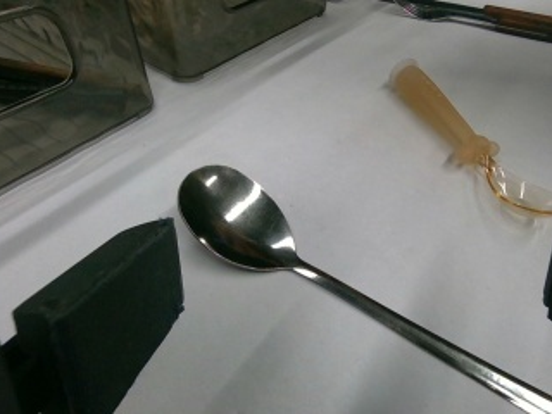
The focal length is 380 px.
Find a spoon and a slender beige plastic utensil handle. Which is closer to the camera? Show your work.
Spoon: pixel (528, 197), depth ≈ 19.1 cm
Slender beige plastic utensil handle: pixel (420, 92), depth ≈ 22.0 cm
Comparison: 19.1 < 22.0
Closer: spoon
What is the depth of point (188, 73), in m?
0.22
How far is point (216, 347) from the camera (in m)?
0.13
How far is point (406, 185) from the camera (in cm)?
18.6
